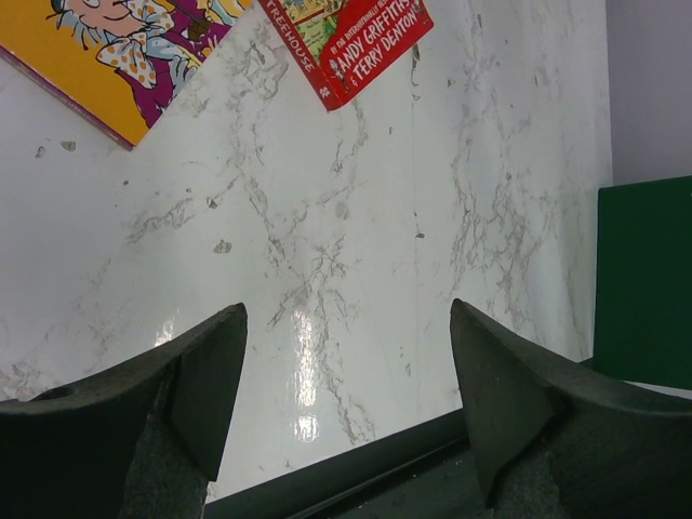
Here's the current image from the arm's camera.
Along the approach axis only, how far from the fingertips to the book at x=342, y=42 (millimeters)?
about 210 millimetres
